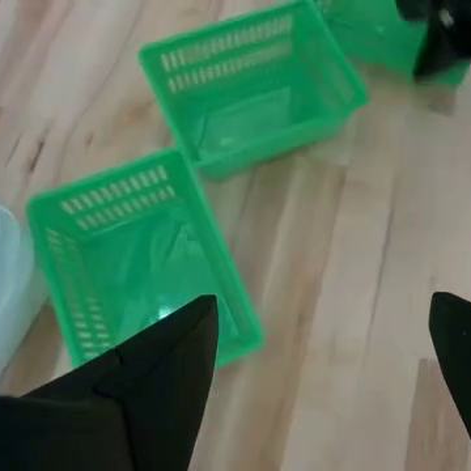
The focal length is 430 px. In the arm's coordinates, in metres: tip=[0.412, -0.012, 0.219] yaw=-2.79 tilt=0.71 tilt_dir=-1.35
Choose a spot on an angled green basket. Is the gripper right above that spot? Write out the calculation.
Angled green basket: at (128, 241)
Going straight down, the gripper lands at: (268, 368)
Gap right in the image ≈ -0.114 m
Gap up in the image ≈ 0.098 m
Image right, in the arm's axes = (cos(yaw), sin(yaw)) = (cos(-2.79), sin(-2.79)) = (-0.939, -0.344)
Image up, in the arm's axes = (-sin(yaw), cos(yaw)) = (0.344, -0.939)
Move = gap right * image right + gap up * image up = -0.114 * (-0.939, -0.344) + 0.098 * (0.344, -0.939) = (0.141, -0.053) m
Goal = tip + move = (0.412, -0.012) + (0.141, -0.053) = (0.553, -0.065) m
Length of the move = sqrt(0.141^2 + (-0.053)^2) = 0.151 m
Lined up (within 0.02 m)? 0.151 >= 0.02, so no
